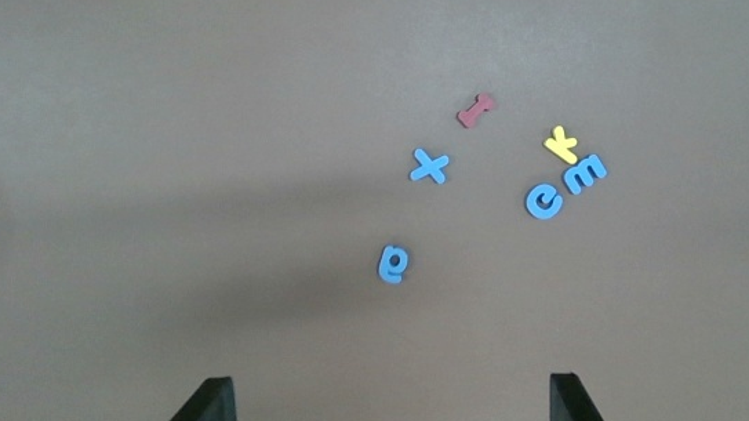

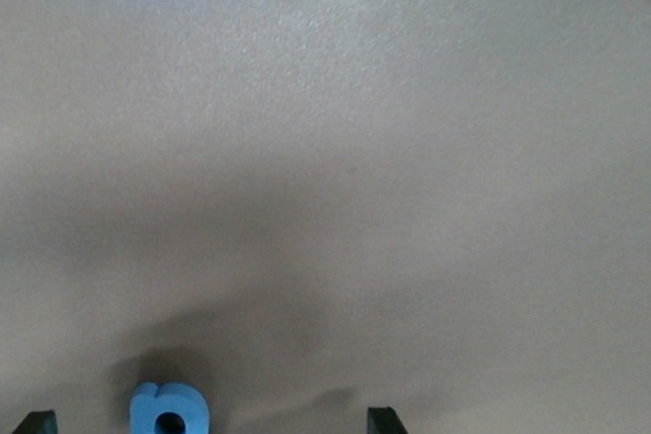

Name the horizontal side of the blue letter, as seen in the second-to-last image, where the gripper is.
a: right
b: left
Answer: b
